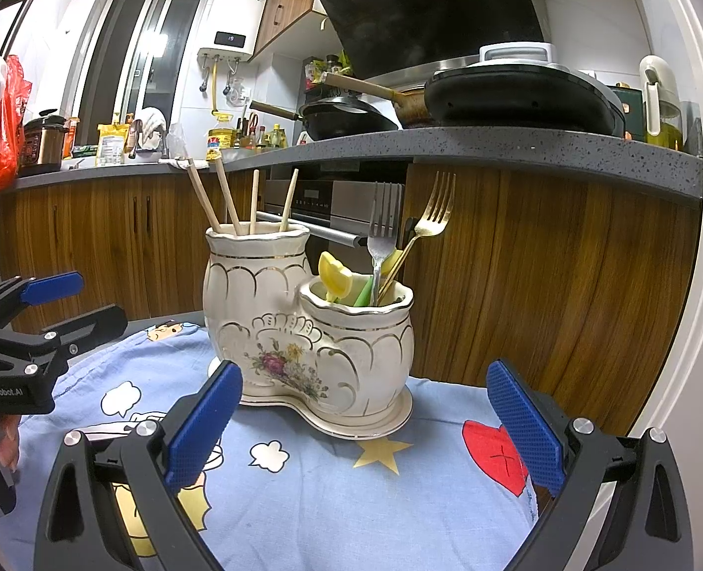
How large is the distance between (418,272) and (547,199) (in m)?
0.234

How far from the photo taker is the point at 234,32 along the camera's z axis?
1.264 meters

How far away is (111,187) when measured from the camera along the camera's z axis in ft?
3.053

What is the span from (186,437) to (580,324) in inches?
14.92

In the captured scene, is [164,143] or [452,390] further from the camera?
[164,143]

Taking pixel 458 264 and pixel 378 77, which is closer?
pixel 458 264

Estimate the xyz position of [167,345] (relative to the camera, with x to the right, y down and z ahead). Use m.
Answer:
(-0.209, 0.069, 0.298)

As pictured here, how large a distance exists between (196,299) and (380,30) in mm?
1454

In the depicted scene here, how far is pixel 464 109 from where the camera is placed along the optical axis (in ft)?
1.073

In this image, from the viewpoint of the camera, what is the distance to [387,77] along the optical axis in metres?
1.093

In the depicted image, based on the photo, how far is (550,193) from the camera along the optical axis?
11.56 inches

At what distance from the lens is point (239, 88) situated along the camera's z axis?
1.551 metres

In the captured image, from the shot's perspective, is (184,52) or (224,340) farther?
(184,52)

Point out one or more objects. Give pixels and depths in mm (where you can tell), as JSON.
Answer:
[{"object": "silver fork", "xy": [383, 232]}, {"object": "cream ceramic double holder", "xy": [306, 331], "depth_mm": 201}, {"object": "gold fork", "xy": [430, 217]}, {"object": "blue cartoon cloth", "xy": [346, 510], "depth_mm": 159}]

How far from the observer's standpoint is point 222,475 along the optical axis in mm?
173

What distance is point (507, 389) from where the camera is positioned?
0.307ft

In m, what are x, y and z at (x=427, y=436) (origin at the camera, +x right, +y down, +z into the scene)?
(0.062, 0.126, 0.227)

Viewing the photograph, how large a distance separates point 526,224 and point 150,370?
1.509 ft
